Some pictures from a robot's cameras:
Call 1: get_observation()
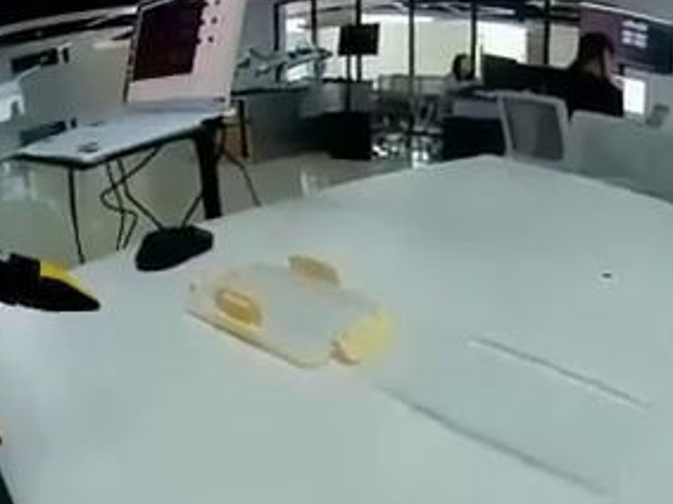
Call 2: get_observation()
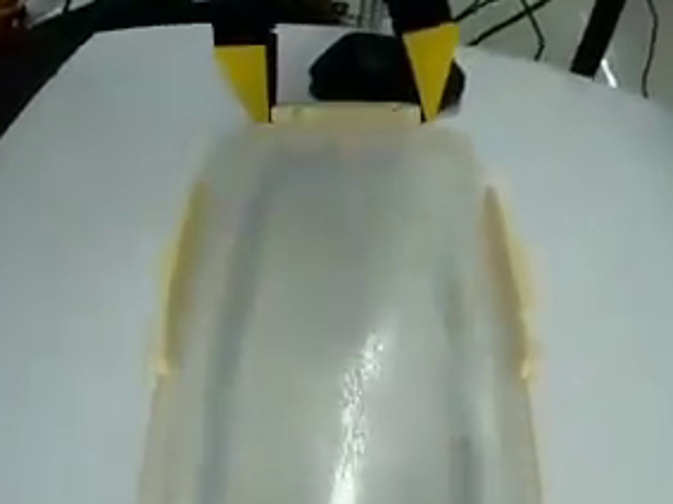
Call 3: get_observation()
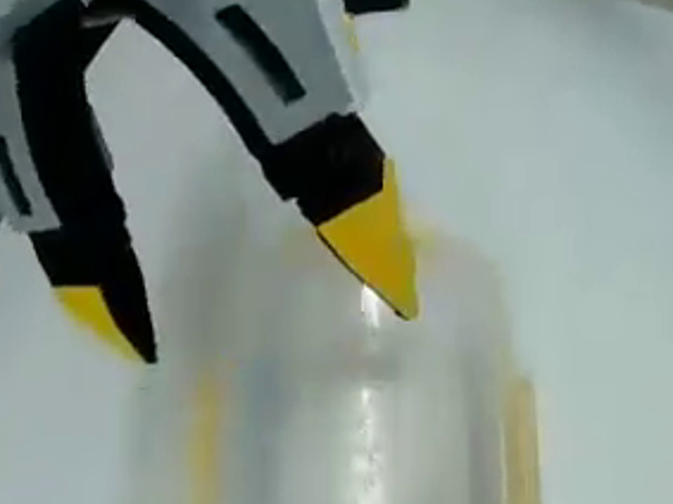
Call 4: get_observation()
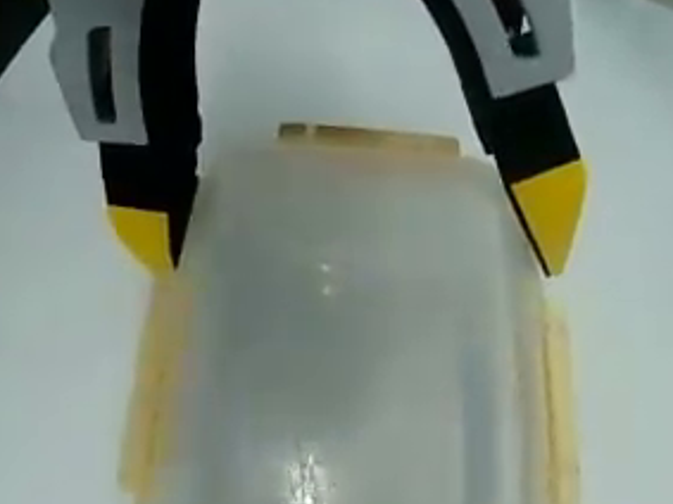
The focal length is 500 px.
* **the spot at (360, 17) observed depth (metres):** 0.35
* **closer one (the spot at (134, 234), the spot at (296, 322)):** spot at (134, 234)
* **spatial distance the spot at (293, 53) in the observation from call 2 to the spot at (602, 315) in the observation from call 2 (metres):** 0.28
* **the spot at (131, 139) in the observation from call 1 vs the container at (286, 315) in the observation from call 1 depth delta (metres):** 0.21
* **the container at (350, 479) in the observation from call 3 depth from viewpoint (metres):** 0.21
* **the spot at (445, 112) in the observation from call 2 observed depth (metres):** 0.32
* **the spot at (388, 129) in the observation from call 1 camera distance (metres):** 5.21
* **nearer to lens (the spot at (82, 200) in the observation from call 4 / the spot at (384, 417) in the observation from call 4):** spot at (384, 417) in the observation from call 4
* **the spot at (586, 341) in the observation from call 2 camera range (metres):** 0.22
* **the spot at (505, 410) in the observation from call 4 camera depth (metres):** 0.16
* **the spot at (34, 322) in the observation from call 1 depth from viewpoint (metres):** 0.44
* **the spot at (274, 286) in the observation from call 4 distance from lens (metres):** 0.18
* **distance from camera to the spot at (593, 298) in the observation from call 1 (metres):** 0.48
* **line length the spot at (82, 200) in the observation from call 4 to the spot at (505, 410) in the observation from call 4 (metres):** 0.23
